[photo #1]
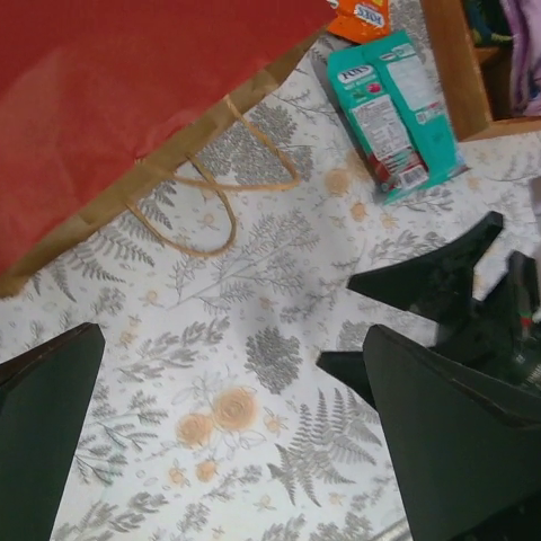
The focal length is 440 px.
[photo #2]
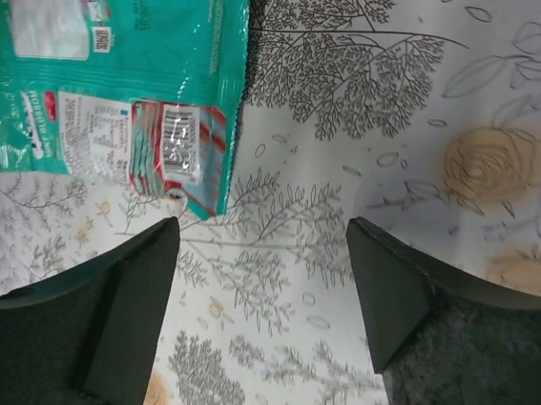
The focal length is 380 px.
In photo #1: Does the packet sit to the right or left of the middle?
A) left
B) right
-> B
